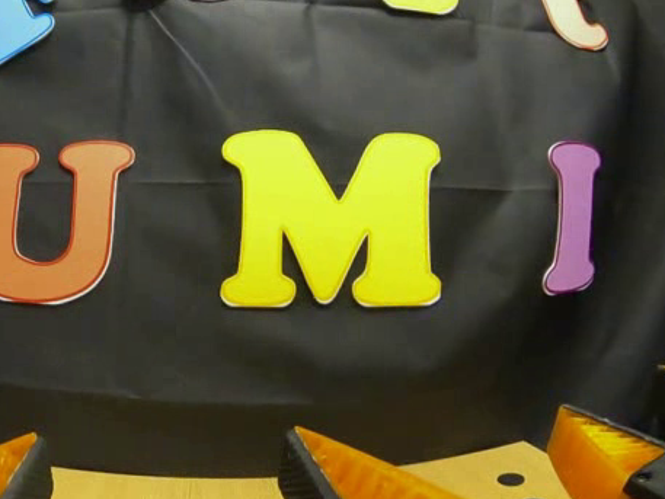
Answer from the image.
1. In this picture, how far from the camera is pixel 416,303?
approx. 72.6 centimetres
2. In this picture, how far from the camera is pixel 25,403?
approx. 55.4 centimetres
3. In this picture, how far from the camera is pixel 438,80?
approx. 74.6 centimetres
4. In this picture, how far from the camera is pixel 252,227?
approx. 65.4 centimetres
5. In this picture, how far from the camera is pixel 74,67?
approx. 61.3 centimetres
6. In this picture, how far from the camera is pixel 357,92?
approx. 70.2 centimetres
